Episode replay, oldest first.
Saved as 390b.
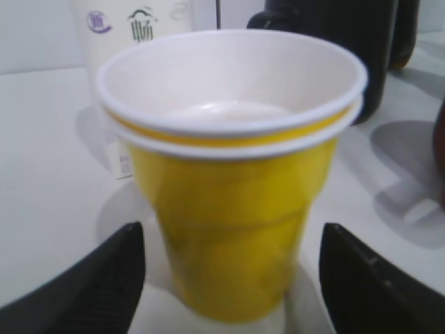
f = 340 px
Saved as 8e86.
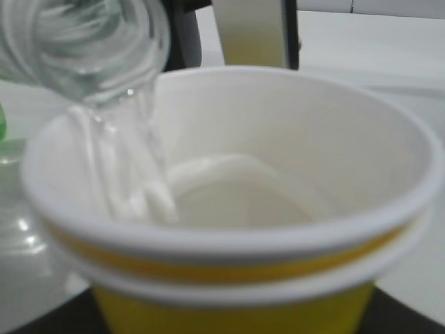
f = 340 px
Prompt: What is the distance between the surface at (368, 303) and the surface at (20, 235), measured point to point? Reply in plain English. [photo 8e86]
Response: Straight line: 177mm.

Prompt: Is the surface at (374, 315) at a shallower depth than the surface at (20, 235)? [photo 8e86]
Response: yes

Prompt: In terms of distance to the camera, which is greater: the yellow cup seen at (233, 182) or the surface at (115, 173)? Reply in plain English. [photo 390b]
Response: The surface at (115, 173), it's more distant.

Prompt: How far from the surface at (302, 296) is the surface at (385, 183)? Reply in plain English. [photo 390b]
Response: That's roughly 86mm.

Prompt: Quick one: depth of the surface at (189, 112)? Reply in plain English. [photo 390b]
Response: About 125mm from the camera.

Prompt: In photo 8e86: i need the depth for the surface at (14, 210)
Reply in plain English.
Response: About 198mm.

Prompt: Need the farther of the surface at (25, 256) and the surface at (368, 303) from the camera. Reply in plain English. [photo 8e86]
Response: The surface at (25, 256), it's more distant.

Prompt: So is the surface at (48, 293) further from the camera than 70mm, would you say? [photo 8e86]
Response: yes

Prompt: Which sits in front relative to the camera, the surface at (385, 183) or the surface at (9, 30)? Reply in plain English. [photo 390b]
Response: Looks like the surface at (385, 183).

